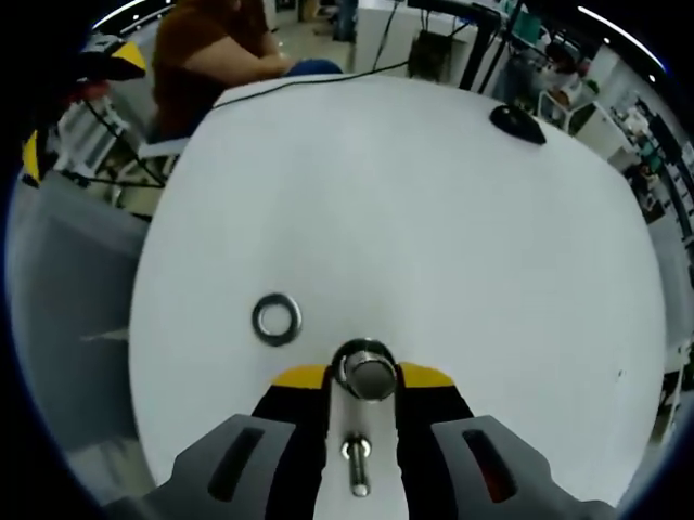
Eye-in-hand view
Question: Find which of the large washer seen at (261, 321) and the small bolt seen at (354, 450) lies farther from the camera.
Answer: The large washer is further.

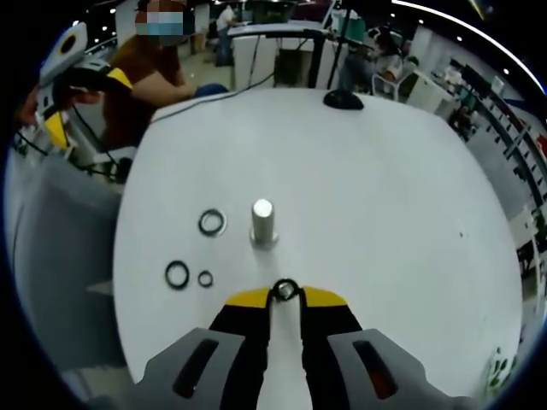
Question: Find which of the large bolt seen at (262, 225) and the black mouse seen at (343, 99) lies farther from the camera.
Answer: The black mouse is further.

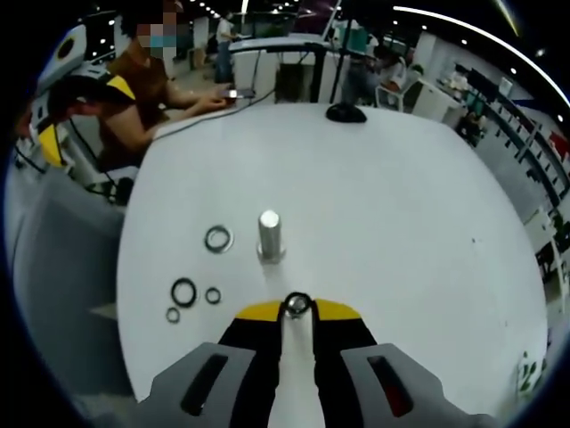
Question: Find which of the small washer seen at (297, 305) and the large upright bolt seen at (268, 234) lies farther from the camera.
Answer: The large upright bolt is further.

